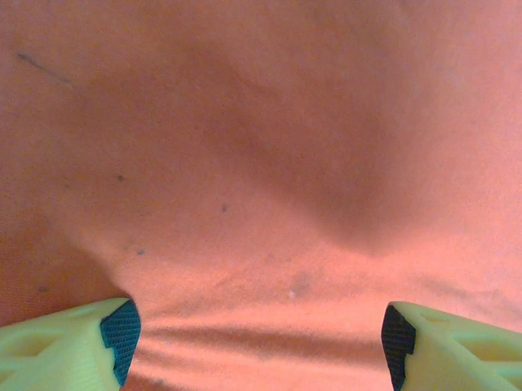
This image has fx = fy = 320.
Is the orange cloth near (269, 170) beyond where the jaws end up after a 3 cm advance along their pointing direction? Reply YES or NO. NO
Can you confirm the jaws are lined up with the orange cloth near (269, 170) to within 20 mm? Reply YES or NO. NO
